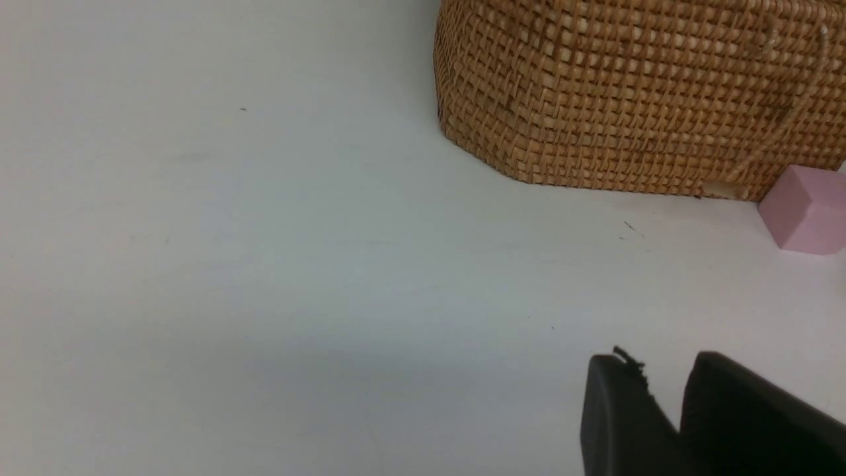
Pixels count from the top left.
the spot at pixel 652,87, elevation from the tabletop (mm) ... 68
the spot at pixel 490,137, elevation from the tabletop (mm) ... 20
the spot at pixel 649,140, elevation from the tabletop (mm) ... 38
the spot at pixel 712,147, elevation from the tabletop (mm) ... 38
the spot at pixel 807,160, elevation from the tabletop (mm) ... 36
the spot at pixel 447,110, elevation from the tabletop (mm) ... 15
